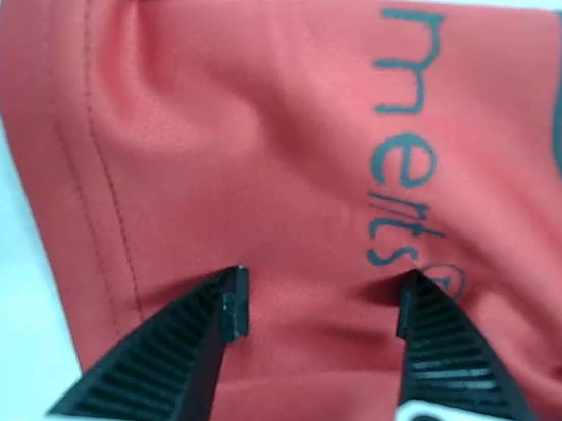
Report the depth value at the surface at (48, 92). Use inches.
3.6in
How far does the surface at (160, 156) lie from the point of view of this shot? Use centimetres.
10.0cm
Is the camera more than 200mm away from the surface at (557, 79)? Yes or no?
no
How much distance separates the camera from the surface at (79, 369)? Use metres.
0.132m
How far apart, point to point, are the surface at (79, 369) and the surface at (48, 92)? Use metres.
0.082m
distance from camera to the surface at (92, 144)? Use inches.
3.8in
